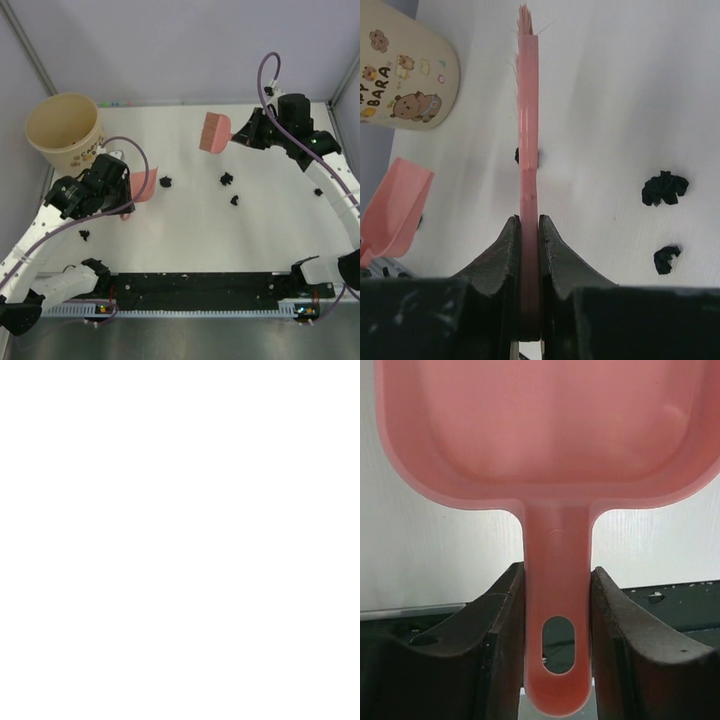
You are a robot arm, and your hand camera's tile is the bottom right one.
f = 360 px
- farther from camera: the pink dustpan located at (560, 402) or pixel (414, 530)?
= pixel (414, 530)
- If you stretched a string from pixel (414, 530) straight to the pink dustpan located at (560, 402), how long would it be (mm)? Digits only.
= 238
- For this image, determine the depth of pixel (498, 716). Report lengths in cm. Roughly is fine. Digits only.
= 8
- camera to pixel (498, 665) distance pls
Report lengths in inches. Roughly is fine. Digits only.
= 3
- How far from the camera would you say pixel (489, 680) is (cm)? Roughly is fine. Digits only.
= 7
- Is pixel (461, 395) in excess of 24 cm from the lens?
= no
